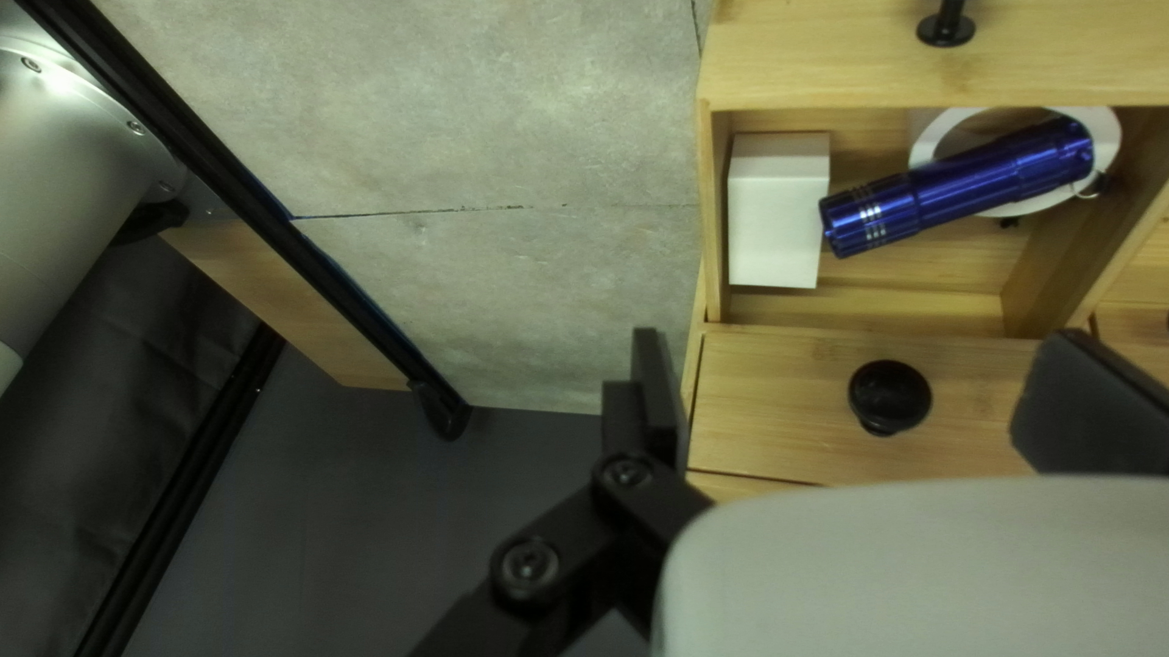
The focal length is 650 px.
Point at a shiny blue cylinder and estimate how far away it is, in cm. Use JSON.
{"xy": [1032, 160], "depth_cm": 22.4}
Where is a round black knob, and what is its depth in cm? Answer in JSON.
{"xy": [891, 398], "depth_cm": 25.4}
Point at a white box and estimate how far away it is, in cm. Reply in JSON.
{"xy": [777, 176], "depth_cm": 26.7}
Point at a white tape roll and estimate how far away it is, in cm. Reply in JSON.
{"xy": [931, 121], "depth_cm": 23.4}
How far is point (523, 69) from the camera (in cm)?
31.4
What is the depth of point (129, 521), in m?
0.732
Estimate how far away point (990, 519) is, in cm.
7.5
